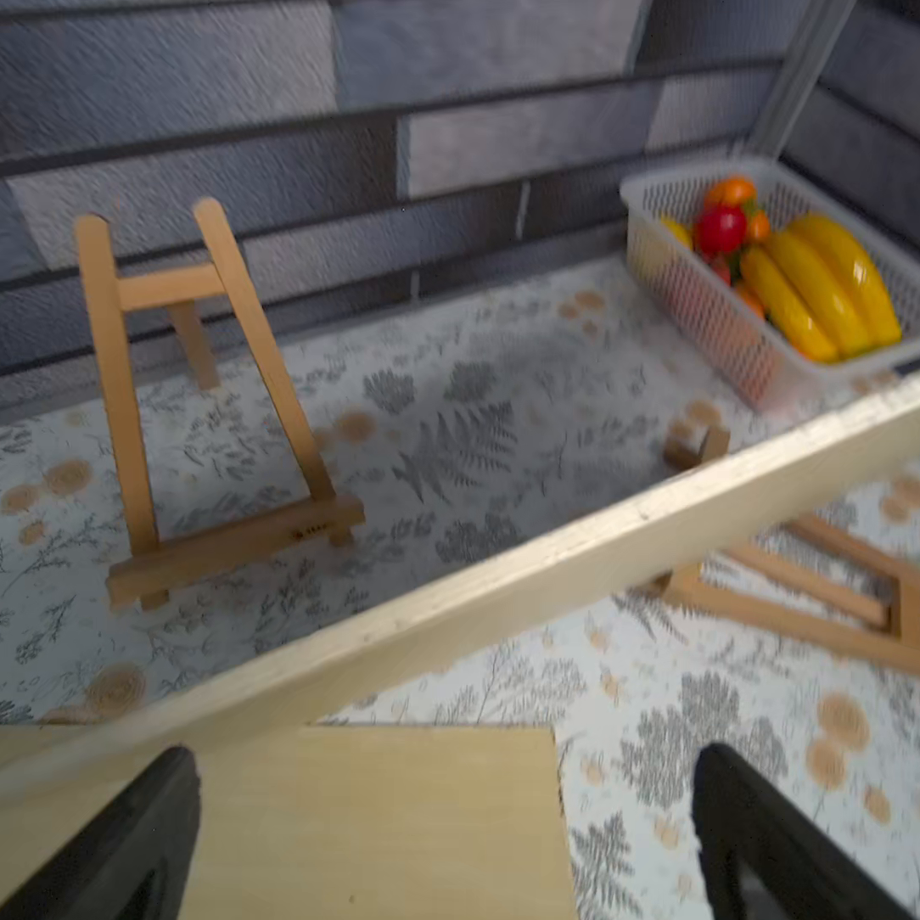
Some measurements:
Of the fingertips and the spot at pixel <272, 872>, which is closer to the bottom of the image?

the spot at pixel <272, 872>

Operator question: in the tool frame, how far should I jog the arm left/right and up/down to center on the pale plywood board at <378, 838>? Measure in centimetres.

left by 4.1 centimetres; down by 29.5 centimetres

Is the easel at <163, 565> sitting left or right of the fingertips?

left

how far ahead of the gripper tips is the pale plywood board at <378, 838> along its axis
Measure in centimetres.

about 16.2 centimetres

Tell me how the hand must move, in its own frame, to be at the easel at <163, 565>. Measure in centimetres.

left by 20.4 centimetres; down by 17.7 centimetres; forward by 27.6 centimetres

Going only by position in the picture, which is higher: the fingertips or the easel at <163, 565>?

the easel at <163, 565>

